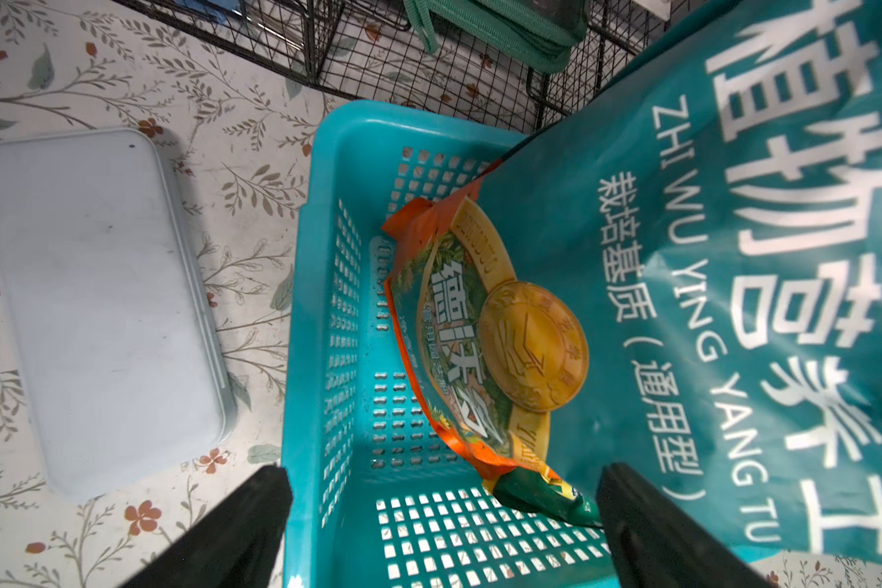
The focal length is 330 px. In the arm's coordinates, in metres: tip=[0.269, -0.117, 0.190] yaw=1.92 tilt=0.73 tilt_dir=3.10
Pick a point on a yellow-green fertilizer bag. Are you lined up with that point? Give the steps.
Yellow-green fertilizer bag: pixel (650, 299)
Going straight down, the gripper lands at: (367, 404)
Gap right in the picture ~ 0.065 m
Gap up in the picture ~ 0.049 m
Picture right, in the arm's axes = (cos(yaw), sin(yaw)) = (cos(1.92), sin(1.92)) = (-0.342, 0.940)
Picture up, in the arm's axes = (-sin(yaw), cos(yaw)) = (-0.940, -0.342)
Move = gap right * picture right + gap up * picture up = 0.065 * (-0.342, 0.940) + 0.049 * (-0.940, -0.342) = (-0.068, 0.044) m
Target = tip + move = (0.269, -0.117) + (-0.068, 0.044) = (0.201, -0.073) m
Length of the move = sqrt((-0.068)**2 + 0.044**2) = 0.081 m
Lined up (within 0.02 m)? 0.081 >= 0.02, so no
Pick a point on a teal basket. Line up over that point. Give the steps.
Teal basket: pixel (396, 517)
Going straight down, the gripper lands at: (367, 404)
Gap right in the picture ~ 0.018 m
Gap up in the picture ~ -0.067 m
Picture right, in the arm's axes = (cos(yaw), sin(yaw)) = (cos(1.92), sin(1.92)) = (-0.342, 0.940)
Picture up, in the arm's axes = (-sin(yaw), cos(yaw)) = (-0.940, -0.342)
Move = gap right * picture right + gap up * picture up = 0.018 * (-0.342, 0.940) + (-0.067) * (-0.940, -0.342) = (0.057, 0.040) m
Target = tip + move = (0.269, -0.117) + (0.057, 0.040) = (0.326, -0.077) m
Length of the move = sqrt(0.057**2 + 0.040**2) = 0.070 m
Lined up before the move (within 0.02 m)? 0.070 >= 0.02, so no
